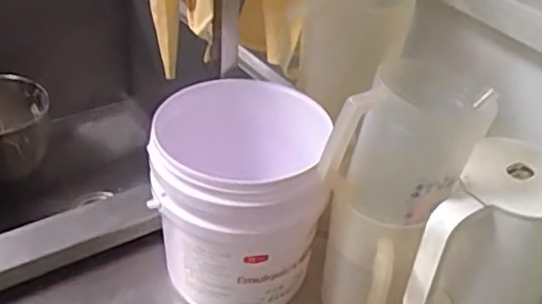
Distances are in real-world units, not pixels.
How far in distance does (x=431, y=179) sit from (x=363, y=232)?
10.4cm

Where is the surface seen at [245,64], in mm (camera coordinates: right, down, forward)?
(-49, -170, 1235)

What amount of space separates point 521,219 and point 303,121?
0.290 metres

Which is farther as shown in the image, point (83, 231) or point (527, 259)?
point (83, 231)

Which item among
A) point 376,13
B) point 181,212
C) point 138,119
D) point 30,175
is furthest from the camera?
point 138,119

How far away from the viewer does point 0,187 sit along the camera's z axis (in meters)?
1.432

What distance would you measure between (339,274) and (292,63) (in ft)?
0.913

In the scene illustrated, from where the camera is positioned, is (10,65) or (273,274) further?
(10,65)

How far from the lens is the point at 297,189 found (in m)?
0.686

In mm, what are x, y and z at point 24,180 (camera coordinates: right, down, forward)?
(-547, 64, 1410)

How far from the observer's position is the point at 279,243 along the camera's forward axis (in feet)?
2.405

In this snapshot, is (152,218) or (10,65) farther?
(10,65)

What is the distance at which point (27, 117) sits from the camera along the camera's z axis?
1412mm

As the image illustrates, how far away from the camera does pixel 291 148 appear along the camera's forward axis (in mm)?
830

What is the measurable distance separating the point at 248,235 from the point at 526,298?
342 millimetres

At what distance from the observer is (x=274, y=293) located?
0.788m

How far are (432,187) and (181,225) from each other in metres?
0.280

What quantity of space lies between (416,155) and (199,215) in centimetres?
24.3

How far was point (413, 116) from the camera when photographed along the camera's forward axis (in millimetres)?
637

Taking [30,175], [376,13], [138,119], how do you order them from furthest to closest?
1. [138,119]
2. [30,175]
3. [376,13]

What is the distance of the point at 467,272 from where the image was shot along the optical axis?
728 mm

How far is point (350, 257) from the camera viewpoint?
2.467 feet

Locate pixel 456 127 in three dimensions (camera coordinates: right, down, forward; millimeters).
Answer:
(186, -24, 638)
